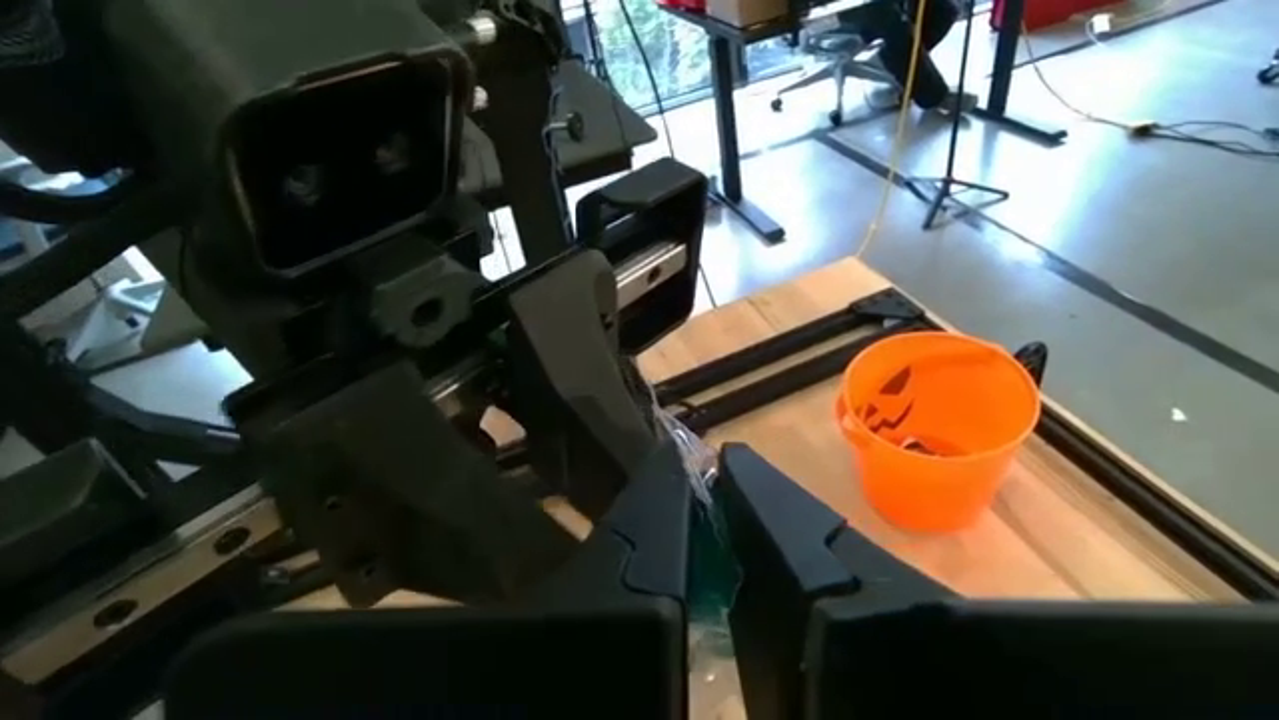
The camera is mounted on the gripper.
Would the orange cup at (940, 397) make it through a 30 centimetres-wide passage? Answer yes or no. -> Yes
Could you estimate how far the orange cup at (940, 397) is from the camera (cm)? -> 59.0 centimetres
